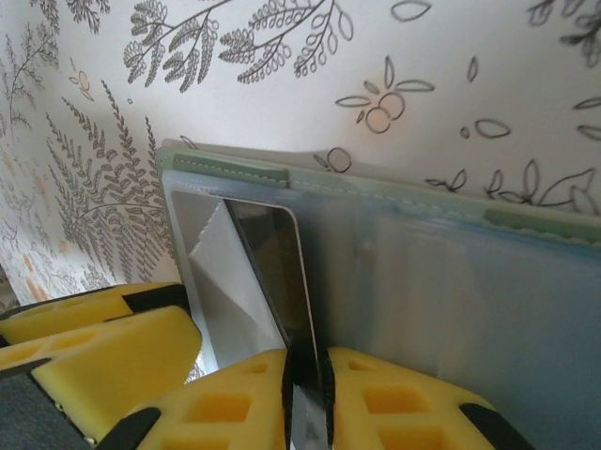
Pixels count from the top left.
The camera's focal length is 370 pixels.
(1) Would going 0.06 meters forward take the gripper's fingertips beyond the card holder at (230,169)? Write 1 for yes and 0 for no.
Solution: 1
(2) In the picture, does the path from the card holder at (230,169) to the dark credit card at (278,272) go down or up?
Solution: down
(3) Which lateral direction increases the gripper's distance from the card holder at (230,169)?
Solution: right
